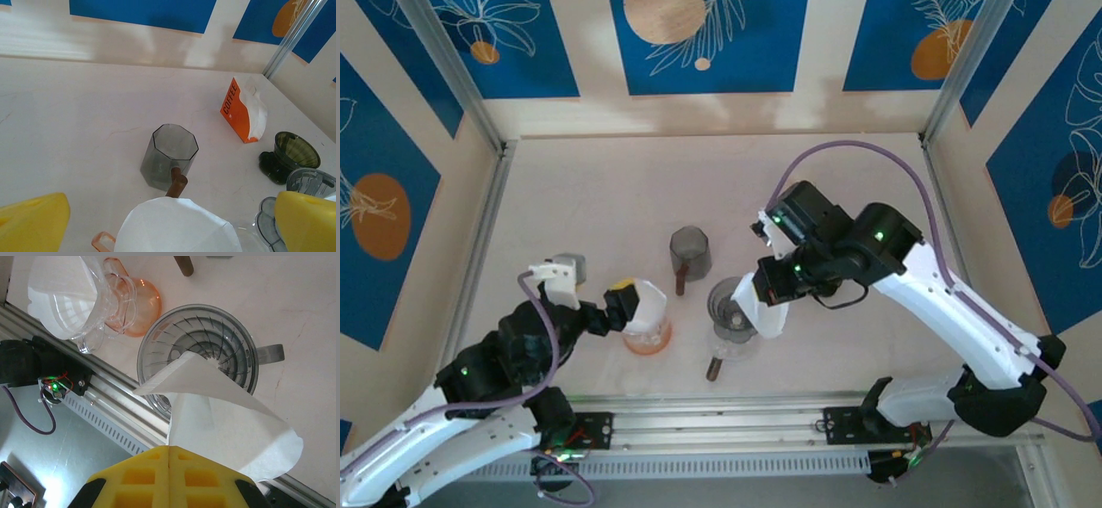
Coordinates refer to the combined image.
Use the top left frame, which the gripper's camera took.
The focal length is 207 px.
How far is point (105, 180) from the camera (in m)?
0.38
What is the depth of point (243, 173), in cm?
47.4
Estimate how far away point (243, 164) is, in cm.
49.5
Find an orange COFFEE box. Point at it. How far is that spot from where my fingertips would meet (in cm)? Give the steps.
Where the fingertips would meet: at (171, 202), depth ≈ 9.4 cm
Orange COFFEE box: at (233, 107), depth ≈ 55.8 cm
Forward = object depth - fingertip depth = 55.8 - 9.4 = 46.4 cm
Right of the fingertips ≈ 17.6 cm
Down from the fingertips ≈ -8.3 cm
Distance = √(forward² + right² + down²) = √(46.4² + 17.6² + (-8.3)²) = 50.3 cm
